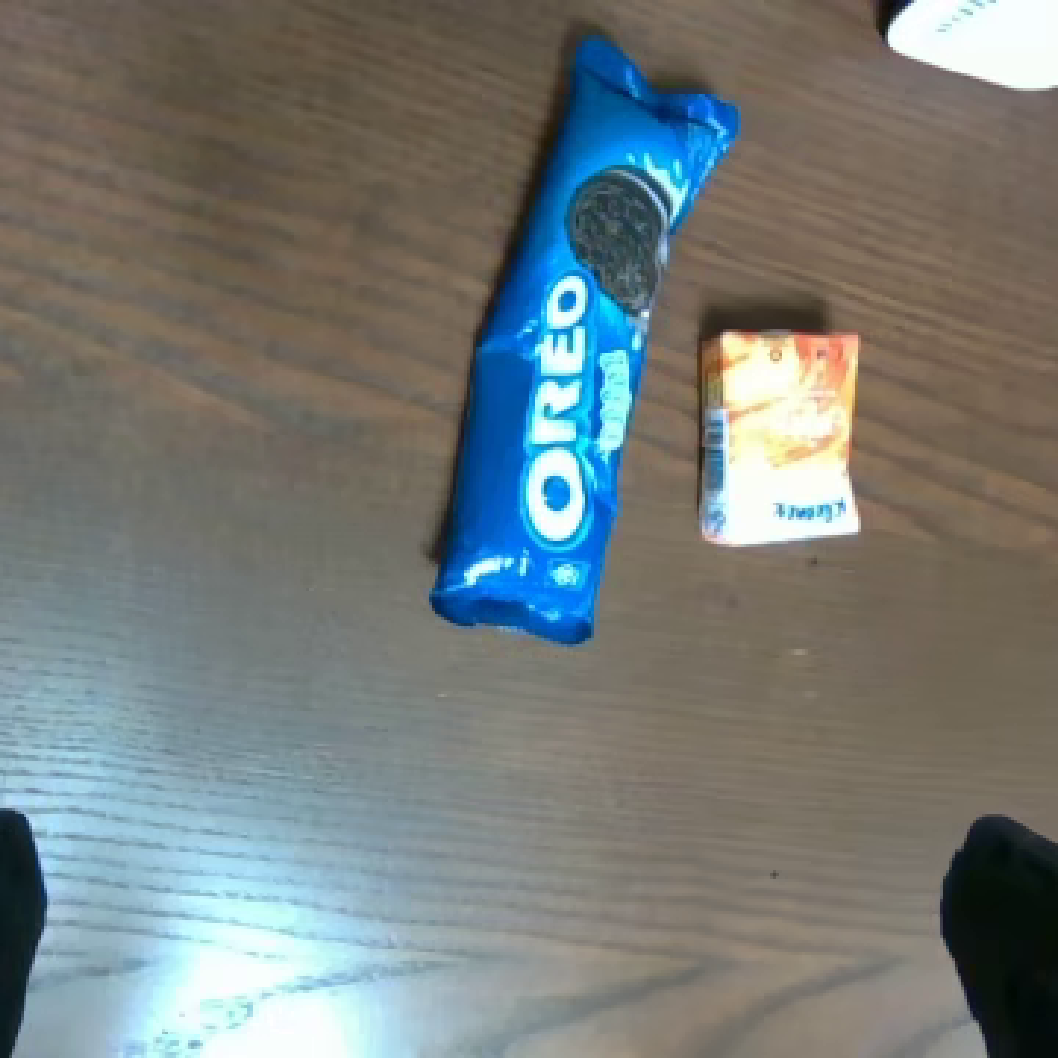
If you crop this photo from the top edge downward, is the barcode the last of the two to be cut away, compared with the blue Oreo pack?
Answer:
Yes
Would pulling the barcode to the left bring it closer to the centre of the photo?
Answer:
Yes
